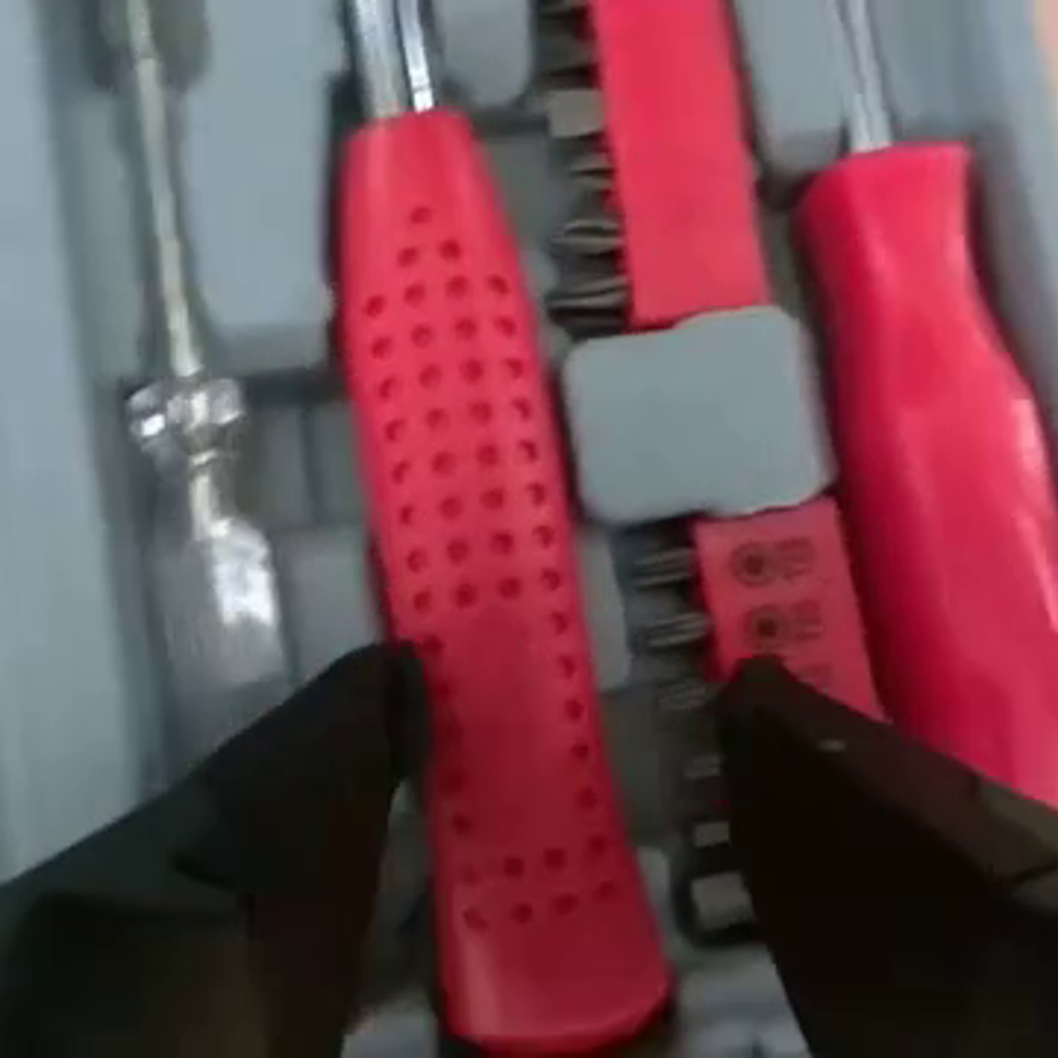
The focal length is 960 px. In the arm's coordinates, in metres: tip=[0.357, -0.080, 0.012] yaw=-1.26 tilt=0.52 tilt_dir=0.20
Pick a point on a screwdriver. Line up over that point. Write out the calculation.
Screwdriver: at (471, 501)
Spot straight below the gripper: (566, 703)
Error right in the image ~ -0.012 m
Error up in the image ~ 0.023 m
Image right, in the arm's axes = (cos(yaw), sin(yaw)) = (cos(-1.26), sin(-1.26)) = (0.306, -0.952)
Image up, in the arm's axes = (-sin(yaw), cos(yaw)) = (0.952, 0.306)
Move = error right * image right + error up * image up = -0.012 * (0.306, -0.952) + 0.023 * (0.952, 0.306) = (0.018, 0.018) m
Goal = tip + move = (0.357, -0.080) + (0.018, 0.018) = (0.375, -0.062) m
Length of the move = sqrt(0.018**2 + 0.018**2) = 0.025 m
Lined up already (within 0.02 m)? 0.025 >= 0.02, so no
